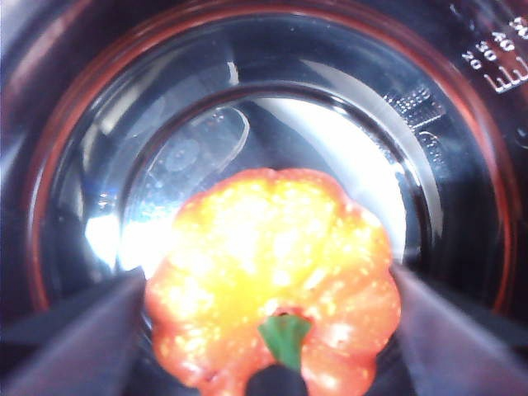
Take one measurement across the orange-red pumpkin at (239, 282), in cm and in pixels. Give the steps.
True size ≈ 6.6 cm
Opposite edges: (147, 282), (394, 282)
Size in pixels = 394 - 147 = 247 px
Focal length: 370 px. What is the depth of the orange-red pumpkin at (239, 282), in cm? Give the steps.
Depth = focal length * true size / size in pixels = 370 * 6.6 / 247 = 9.9 cm
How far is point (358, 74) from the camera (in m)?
0.158
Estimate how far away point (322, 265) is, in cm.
9.9
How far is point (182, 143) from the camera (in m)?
0.168
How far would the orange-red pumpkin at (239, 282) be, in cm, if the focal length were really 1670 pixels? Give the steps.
Depth = focal length * true size / size in pixels = 1670 * 6.6 / 247 = 44.6 cm
